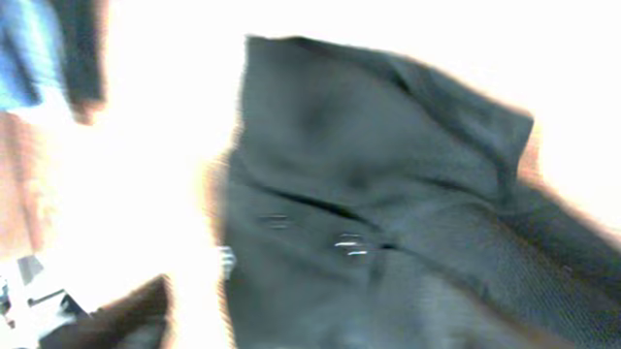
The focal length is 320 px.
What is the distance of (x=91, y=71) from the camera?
361mm

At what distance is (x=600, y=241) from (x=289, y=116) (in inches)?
6.62

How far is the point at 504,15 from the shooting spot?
0.448ft

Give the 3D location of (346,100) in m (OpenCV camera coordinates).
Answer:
(0.022, -0.041, 0.178)

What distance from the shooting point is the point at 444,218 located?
158 mm

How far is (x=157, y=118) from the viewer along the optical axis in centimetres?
31.5

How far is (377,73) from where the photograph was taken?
0.551ft

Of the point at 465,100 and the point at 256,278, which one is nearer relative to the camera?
the point at 465,100

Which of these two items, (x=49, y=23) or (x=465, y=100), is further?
(x=49, y=23)

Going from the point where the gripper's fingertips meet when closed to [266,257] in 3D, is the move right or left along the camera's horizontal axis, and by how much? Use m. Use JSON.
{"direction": "left", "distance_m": 0.031}

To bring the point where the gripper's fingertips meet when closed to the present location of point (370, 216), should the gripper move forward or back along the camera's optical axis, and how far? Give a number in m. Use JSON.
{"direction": "forward", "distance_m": 0.089}

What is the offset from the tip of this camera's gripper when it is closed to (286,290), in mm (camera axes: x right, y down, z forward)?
(-15, 52, 137)

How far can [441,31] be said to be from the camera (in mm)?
152

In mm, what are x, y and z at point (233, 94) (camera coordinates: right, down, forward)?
(-57, -61, 244)

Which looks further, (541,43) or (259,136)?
(259,136)

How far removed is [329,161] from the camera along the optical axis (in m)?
0.193

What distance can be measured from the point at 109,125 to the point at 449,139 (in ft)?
1.277

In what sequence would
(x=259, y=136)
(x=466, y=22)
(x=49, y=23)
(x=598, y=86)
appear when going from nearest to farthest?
(x=598, y=86) < (x=466, y=22) < (x=259, y=136) < (x=49, y=23)

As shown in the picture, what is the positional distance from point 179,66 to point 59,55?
178 millimetres

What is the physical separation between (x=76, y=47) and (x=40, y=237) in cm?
57.8

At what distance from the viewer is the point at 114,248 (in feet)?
1.513

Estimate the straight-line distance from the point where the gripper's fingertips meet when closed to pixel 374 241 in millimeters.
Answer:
98

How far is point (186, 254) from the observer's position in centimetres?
34.0

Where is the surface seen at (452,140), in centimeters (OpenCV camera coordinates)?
(6.9, -1.6, 15.0)

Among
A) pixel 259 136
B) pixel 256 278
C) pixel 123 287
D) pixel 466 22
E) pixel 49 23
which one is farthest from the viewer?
pixel 123 287

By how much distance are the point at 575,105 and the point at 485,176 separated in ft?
0.146

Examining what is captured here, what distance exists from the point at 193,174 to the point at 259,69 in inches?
5.29
